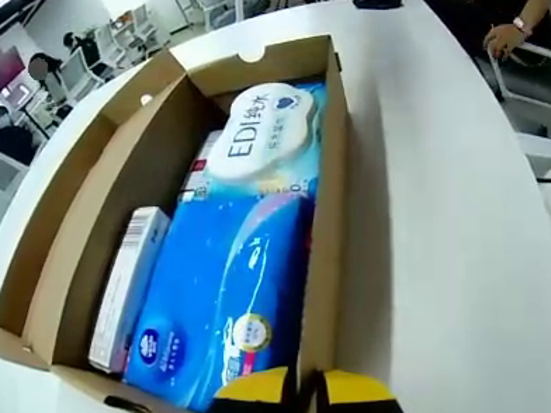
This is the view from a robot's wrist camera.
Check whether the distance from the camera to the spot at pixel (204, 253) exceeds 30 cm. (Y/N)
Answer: N
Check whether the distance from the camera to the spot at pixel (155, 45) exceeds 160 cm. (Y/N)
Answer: Y
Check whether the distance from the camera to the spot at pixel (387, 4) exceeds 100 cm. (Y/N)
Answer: N
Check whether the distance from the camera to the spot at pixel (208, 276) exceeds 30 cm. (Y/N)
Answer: N
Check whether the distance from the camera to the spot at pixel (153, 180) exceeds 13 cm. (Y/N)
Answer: Y
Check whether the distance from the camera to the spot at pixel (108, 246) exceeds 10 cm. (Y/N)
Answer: Y
